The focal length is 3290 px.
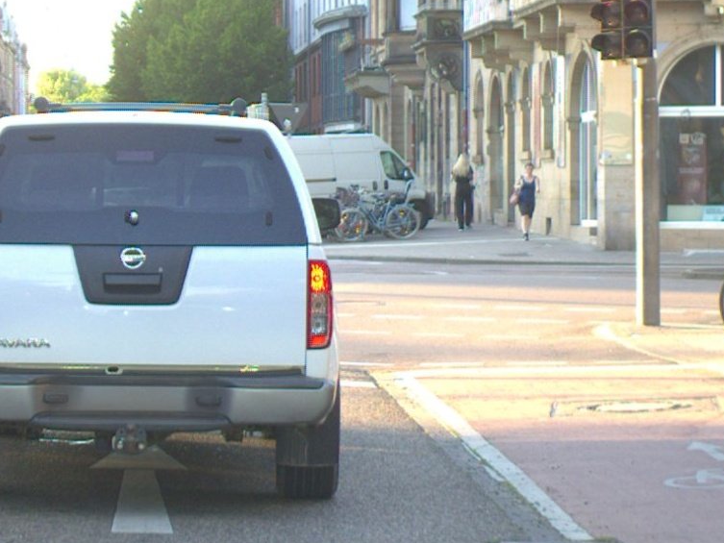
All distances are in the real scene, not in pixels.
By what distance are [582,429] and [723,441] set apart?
4.18ft

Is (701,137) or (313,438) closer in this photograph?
(313,438)

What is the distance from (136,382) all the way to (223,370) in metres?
0.38

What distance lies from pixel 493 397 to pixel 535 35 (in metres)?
49.8

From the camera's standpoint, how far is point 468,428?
63.6 ft

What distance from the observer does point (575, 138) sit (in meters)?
69.4

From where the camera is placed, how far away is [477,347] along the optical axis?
26606 mm

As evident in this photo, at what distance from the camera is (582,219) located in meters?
67.5

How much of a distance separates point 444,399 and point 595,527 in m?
7.11

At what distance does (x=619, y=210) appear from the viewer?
2535 inches

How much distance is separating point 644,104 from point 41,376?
47.2 metres

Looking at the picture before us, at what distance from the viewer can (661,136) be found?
60.5m

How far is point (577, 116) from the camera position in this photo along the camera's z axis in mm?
69330

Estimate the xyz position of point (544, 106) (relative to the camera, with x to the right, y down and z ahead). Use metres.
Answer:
(4.08, -3.69, 73.95)

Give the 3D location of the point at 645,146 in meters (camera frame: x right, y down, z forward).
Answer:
(5.20, -2.29, 60.76)

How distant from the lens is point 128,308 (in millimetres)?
14015

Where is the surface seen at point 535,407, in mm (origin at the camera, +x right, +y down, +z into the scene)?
(1071, 836, 20464)

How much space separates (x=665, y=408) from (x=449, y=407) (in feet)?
5.30

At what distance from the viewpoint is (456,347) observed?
87.2 ft
